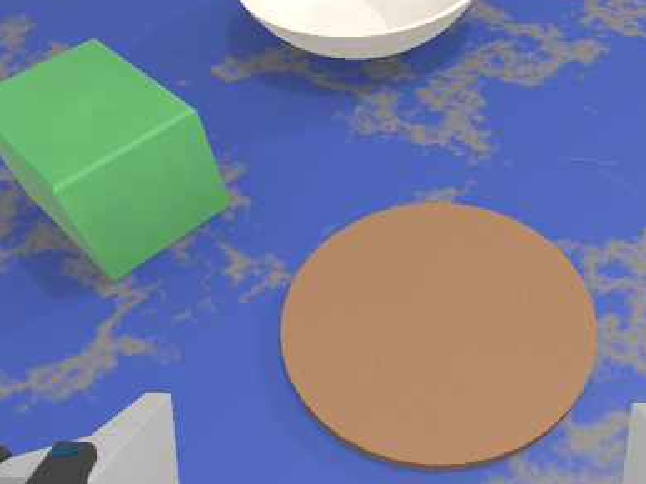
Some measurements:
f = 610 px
Prompt: How far does the coaster at x=438, y=336 lie from the point of view of this shot in m? Roughly is fine. Digits only.
Response: 0.18

Prompt: Tell which is farther away: the surface at x=135, y=250 or the surface at x=480, y=35.
Response: surface at x=480, y=35

Prompt: I'd like the distance from the camera to the surface at x=263, y=306. Report lengths in m. Roughly is fine. Digits only.
Response: 0.21

Prompt: Which is the far one, the surface at x=255, y=175 or the surface at x=127, y=385?
Response: surface at x=255, y=175

Prompt: Could you estimate how far the block at x=104, y=153 is from the camera in m? Roughly is fine. Digits only.
Response: 0.20

Prompt: Which is farther away in this picture, the surface at x=591, y=150 or the surface at x=252, y=19?
Response: surface at x=252, y=19

Prompt: If I drew a straight line from the coaster at x=438, y=336 to the block at x=104, y=153, how long would it be in m? Roughly is fine. Digits only.
Response: 0.12

